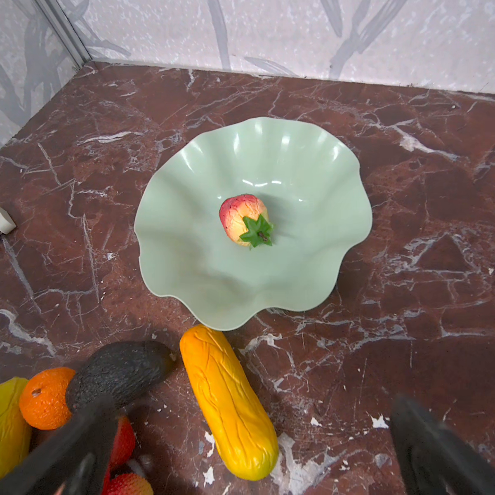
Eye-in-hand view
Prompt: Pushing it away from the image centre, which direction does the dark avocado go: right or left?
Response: left

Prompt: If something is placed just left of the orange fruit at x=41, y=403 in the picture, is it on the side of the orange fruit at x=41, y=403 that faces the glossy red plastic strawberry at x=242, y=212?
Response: no

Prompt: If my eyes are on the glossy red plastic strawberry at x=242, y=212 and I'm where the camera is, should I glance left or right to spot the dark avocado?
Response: left

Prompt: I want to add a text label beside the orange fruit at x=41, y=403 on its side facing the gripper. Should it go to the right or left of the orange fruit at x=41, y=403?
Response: right

